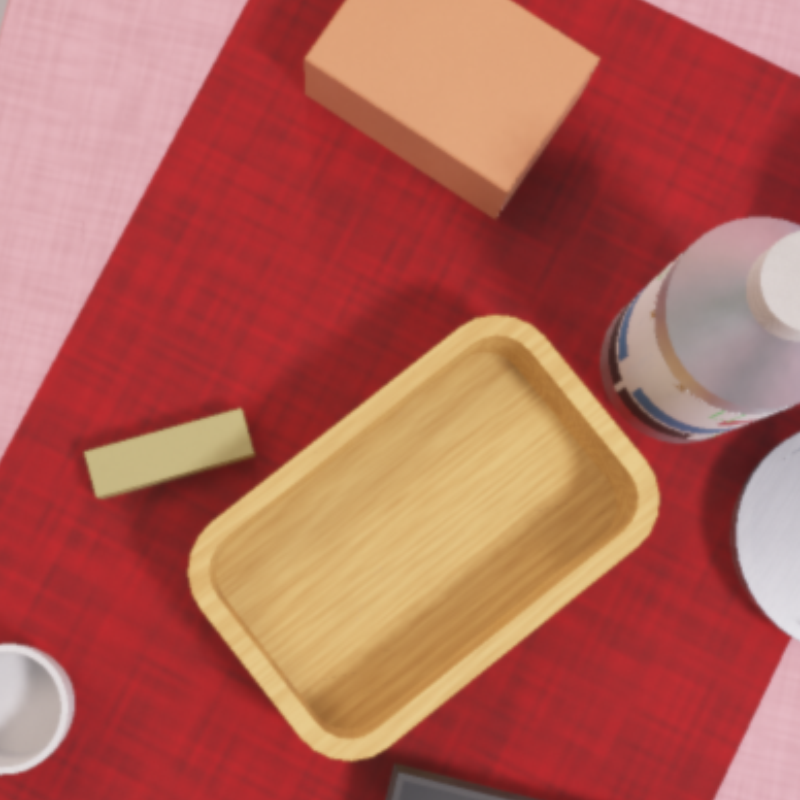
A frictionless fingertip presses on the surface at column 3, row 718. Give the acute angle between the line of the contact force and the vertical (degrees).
Roughly 0°.
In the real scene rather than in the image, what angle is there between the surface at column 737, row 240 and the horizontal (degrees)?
Roughly 57°.
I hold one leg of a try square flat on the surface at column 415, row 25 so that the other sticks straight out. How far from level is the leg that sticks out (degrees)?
Roughly 90°.
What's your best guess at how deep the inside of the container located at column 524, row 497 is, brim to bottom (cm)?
Roughly 3.4 cm.
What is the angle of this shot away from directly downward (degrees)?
Roughly 9°.
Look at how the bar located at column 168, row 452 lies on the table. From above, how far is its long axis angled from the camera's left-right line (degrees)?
Roughly 16°.
